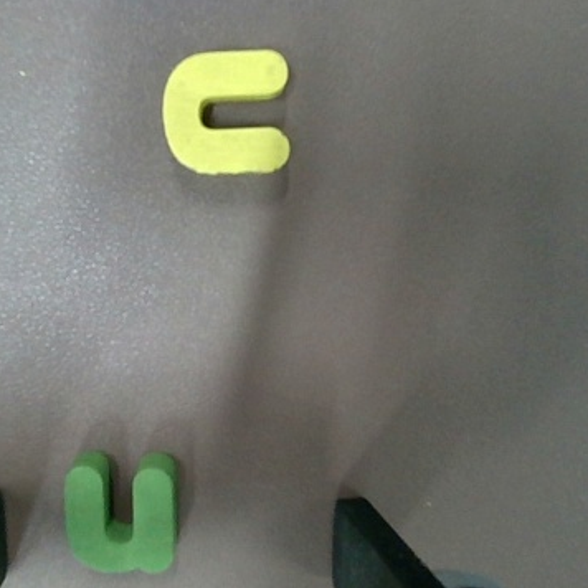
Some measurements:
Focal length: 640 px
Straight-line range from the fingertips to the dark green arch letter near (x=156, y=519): 0.030 m.
